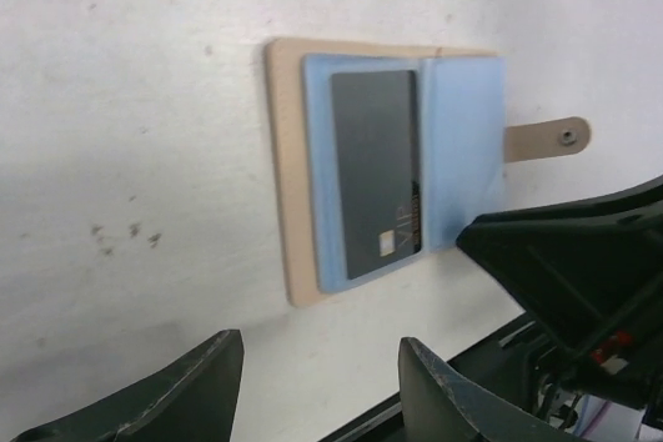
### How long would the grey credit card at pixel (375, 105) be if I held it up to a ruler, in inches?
About 3.3 in.

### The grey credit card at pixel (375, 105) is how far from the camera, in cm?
About 21.0 cm.

